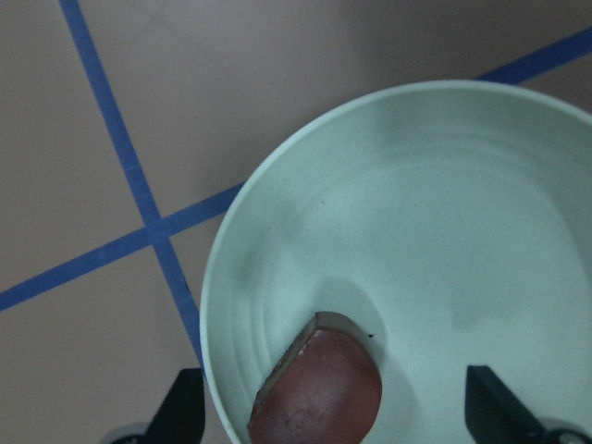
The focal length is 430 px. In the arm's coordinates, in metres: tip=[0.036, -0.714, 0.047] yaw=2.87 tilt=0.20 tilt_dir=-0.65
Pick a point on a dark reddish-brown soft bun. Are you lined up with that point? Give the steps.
Dark reddish-brown soft bun: pixel (319, 388)
Going straight down, the gripper lands at: (332, 372)
Offset right in the image ≈ -0.005 m
Offset up in the image ≈ -0.007 m
Image right, in the arm's axes = (cos(yaw), sin(yaw)) = (cos(2.87), sin(2.87)) = (-0.963, 0.268)
Image up, in the arm's axes = (-sin(yaw), cos(yaw)) = (-0.268, -0.963)
Move = offset right × image right + offset up × image up = -0.005 × (-0.963, 0.268) + (-0.007) × (-0.268, -0.963) = (0.007, 0.005) m
Target = tip + move = (0.036, -0.714) + (0.007, 0.005) = (0.043, -0.709) m
Length of the move = √(0.007² + 0.005²) = 0.009 m
Lined up (within 0.02 m)? 0.009 < 0.02, so yes
